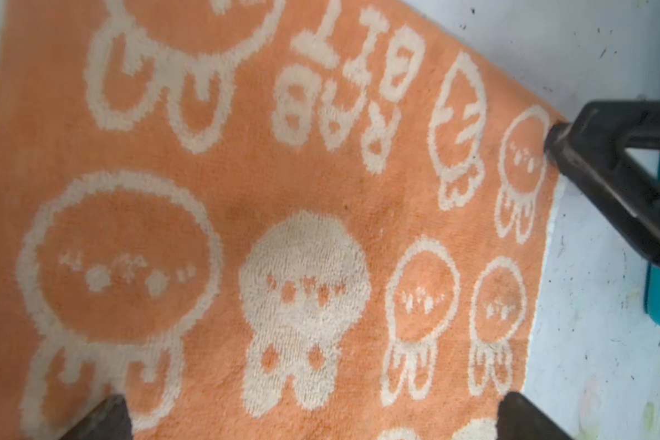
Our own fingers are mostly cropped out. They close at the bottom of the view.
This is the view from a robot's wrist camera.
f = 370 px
### Could you tell me how far to the left or right the orange rabbit-print terry towel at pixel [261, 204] is from the fingers? Reply in plain English.
For the orange rabbit-print terry towel: 0.017 metres to the left.

### Going 0.08 metres along the direction the fingers point: short of the orange rabbit-print terry towel still?
no

### In the camera on the hand, the orange rabbit-print terry towel is how much up or down from the gripper center line? Reply in plain English.
The orange rabbit-print terry towel is 0.031 metres up.

